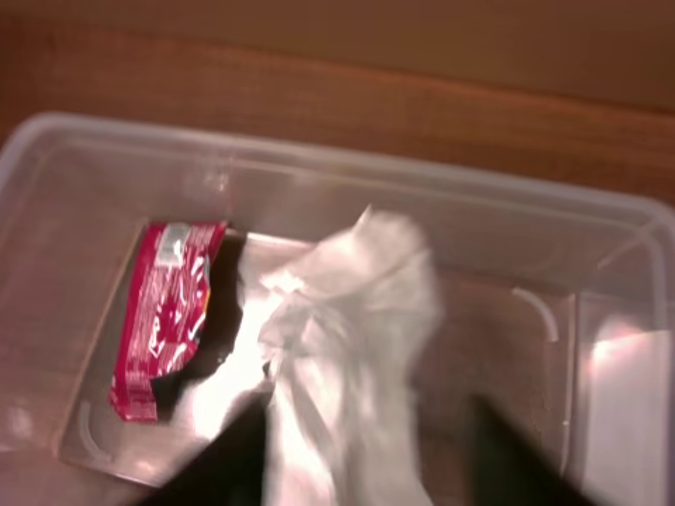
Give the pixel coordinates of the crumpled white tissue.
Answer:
[346, 323]

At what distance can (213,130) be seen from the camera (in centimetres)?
34.3

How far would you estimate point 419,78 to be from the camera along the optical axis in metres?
0.332

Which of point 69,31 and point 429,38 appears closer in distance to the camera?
point 429,38

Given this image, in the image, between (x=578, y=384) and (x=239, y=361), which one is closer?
(x=578, y=384)

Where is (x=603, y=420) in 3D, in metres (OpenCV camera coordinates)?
(0.124, 0.078, 0.201)

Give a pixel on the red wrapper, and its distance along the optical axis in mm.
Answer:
[169,331], 261 mm

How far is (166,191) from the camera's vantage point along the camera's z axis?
27.7 cm

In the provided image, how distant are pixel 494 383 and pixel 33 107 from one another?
0.397 metres

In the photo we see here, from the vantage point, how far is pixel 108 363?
29.1 centimetres

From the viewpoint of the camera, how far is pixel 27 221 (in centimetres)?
24.7

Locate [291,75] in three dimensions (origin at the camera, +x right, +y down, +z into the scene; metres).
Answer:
(-0.034, -0.135, 0.351)

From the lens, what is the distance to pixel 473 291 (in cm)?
27.3

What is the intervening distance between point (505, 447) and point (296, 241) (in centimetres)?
23.4

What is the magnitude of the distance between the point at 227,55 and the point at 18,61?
0.177 meters

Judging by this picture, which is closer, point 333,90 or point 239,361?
point 239,361

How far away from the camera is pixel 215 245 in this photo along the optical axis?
0.937 feet

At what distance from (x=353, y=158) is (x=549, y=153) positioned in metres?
0.164

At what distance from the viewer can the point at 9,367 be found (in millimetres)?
257

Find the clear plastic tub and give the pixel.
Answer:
(513, 198)
